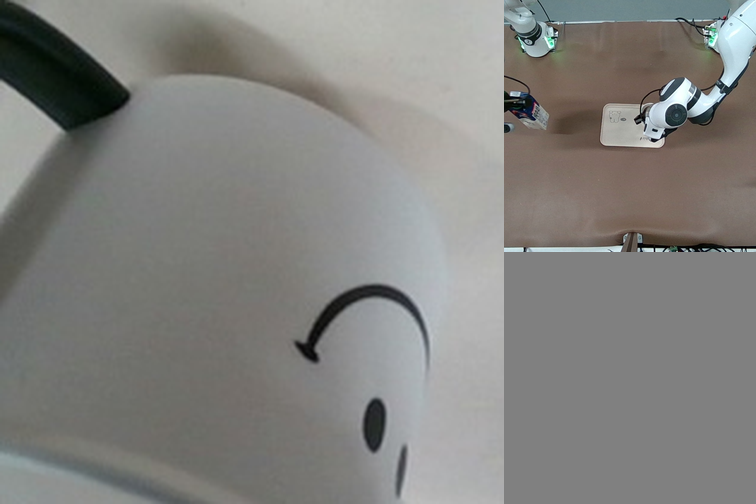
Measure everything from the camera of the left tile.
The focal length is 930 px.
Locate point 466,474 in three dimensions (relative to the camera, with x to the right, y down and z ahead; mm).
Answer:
(62, 64, 262)

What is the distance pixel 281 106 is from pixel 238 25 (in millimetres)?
30

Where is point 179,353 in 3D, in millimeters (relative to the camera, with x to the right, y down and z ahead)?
(-10, 14, 133)

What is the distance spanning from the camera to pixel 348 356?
14.8 cm

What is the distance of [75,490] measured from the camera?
0.645 ft

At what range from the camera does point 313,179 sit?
0.541ft

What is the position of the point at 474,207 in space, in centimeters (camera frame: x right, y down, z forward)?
(5.2, -1.0, 21.2)

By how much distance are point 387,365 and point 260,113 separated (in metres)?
0.051

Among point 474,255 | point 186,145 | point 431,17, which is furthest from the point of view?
point 474,255

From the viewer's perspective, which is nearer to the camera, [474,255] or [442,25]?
[442,25]

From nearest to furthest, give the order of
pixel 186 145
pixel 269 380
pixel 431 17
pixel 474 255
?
1. pixel 269 380
2. pixel 186 145
3. pixel 431 17
4. pixel 474 255

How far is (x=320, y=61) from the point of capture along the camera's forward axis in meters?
0.198

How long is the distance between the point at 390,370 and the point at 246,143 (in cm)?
4.6

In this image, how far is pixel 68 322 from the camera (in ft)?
0.444

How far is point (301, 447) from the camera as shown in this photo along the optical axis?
133mm

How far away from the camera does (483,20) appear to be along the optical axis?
0.613 feet

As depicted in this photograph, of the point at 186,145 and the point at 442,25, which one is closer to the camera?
the point at 186,145

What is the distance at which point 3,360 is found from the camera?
0.132 metres

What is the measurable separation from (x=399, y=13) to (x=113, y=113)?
0.062 meters

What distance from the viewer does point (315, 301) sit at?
0.148m

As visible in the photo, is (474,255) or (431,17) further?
(474,255)

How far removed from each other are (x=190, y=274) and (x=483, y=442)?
143 mm

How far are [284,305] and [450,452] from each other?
0.133 meters
